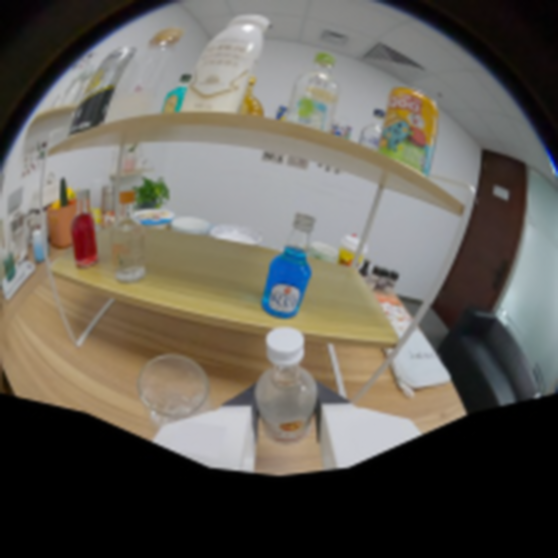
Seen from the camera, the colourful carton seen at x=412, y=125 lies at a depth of 121 millimeters.
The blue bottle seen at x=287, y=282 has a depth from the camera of 194 millimeters.
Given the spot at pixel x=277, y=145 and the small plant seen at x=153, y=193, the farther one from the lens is the small plant seen at x=153, y=193.
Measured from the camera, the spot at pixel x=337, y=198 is 1875 millimeters away.
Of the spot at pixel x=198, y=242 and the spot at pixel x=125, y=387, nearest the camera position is the spot at pixel x=125, y=387.
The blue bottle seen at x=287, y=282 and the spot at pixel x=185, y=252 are 174 millimeters apart.
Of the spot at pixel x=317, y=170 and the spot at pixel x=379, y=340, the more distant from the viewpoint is the spot at pixel x=317, y=170.
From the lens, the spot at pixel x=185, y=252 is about 288 millimeters away.
